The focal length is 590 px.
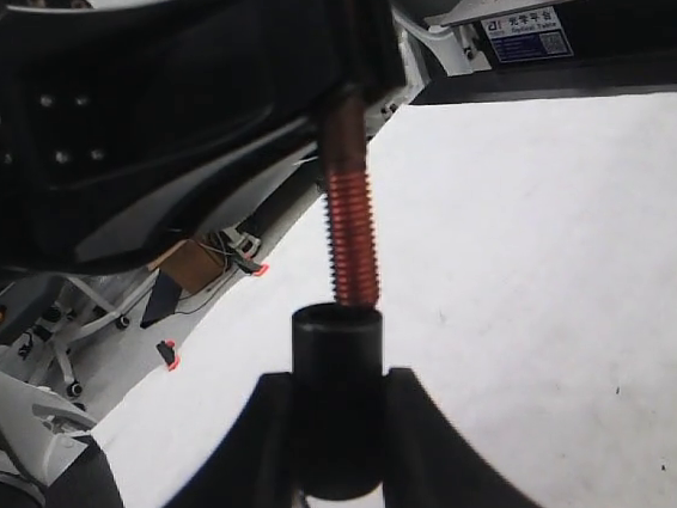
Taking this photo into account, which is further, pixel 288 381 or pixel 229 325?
pixel 229 325

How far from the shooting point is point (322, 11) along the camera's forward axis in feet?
0.343

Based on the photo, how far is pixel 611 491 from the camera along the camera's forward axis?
12.82 inches

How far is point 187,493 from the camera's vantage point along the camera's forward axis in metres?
0.077

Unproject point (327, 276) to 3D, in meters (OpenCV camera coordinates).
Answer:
(-0.012, 0.024, 0.633)

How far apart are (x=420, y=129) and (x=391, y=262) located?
9.60 inches

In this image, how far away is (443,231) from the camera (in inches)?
22.58

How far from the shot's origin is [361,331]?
0.106 meters

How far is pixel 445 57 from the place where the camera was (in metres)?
1.288

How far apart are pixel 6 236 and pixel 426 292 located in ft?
1.355

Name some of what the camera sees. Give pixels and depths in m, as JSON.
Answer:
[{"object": "black sleeve", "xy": [339, 354], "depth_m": 0.106}]

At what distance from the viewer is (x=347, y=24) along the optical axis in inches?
4.15

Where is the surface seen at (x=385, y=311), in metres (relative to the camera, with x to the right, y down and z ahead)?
(0.043, 0.052, 0.537)

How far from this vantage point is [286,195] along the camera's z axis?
92.82 inches

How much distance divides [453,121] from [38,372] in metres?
2.280

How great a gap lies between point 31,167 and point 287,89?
0.065m

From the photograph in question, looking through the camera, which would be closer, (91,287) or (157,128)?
(157,128)

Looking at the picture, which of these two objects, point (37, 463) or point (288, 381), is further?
point (37, 463)
